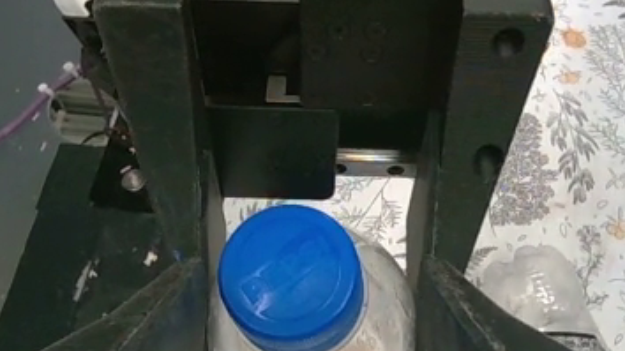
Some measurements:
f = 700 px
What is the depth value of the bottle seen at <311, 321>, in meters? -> 0.135 m
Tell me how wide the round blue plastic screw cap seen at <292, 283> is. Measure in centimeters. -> 2.8 cm
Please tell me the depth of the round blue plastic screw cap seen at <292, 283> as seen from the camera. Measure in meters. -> 0.139 m
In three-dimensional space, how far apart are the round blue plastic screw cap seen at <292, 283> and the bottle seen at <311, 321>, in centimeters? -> 0.9 cm
